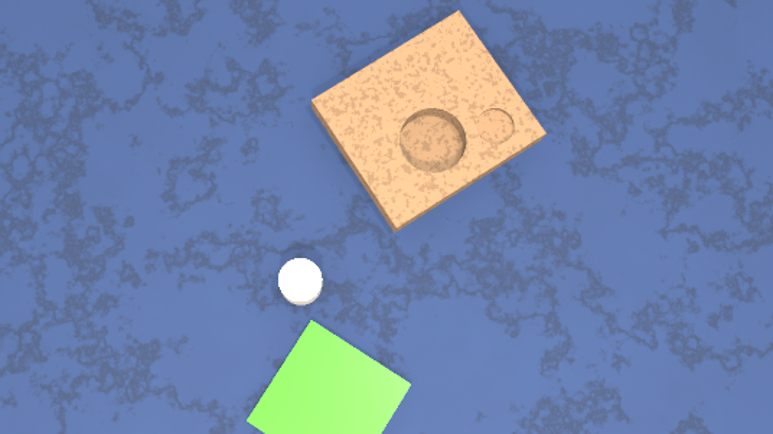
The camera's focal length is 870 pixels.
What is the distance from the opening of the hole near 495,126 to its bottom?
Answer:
0.4cm
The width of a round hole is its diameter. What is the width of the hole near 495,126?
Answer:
2.6cm
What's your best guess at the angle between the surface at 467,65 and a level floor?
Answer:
0°
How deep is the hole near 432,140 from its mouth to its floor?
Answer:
1.7cm
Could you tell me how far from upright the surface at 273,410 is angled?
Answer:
90°
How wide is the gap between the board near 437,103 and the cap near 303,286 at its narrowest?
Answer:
6.0cm
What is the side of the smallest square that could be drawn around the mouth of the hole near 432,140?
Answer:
4.6cm
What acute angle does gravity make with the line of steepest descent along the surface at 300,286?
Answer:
90°
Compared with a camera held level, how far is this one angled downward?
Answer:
78°
